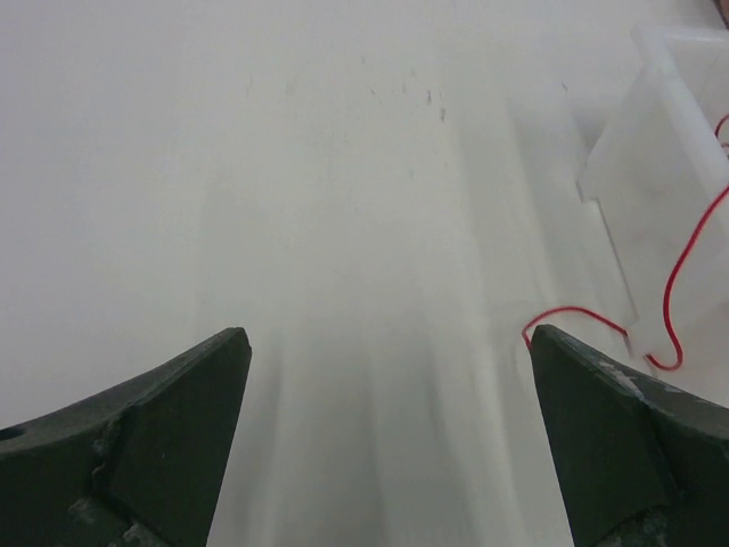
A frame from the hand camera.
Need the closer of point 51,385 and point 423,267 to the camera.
Out of point 51,385 and point 423,267, closest to the camera is point 51,385.
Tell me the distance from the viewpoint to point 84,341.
Looking through the camera, point 84,341 is about 20.4 cm away.
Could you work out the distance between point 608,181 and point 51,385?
A string stretched from point 608,181 to point 51,385 would measure 26.9 cm.
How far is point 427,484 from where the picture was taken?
The distance from the camera to point 427,484 is 18.1 cm.
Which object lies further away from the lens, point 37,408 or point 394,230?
Between point 394,230 and point 37,408, the one that lies farther from the camera is point 394,230.
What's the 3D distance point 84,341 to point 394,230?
As the crow flies, point 84,341 to point 394,230 is 14.1 cm.
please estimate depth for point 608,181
In this image, the depth of point 608,181 is roughly 24.9 cm.
